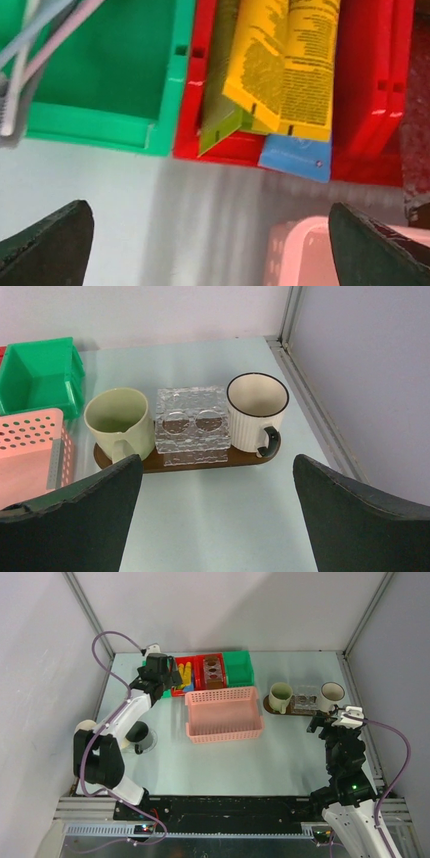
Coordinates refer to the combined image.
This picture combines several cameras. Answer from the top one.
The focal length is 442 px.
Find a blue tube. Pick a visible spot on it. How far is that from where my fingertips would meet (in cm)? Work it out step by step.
Where the fingertips would meet: at (209, 217), depth ≈ 14.9 cm
Blue tube: at (295, 155), depth ≈ 27.6 cm
Ahead = object depth - fingertip depth = 27.6 - 14.9 = 12.7 cm
Right of the fingertips ≈ 5.2 cm
Down from the fingertips ≈ -2.2 cm
Distance = √(ahead² + right² + down²) = √(12.7² + 5.2² + (-2.2)²) = 13.9 cm
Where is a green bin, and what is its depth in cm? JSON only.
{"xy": [84, 125], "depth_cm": 27.2}
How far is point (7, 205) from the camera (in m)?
0.298
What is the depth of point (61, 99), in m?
0.306
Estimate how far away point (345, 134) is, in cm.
28.6
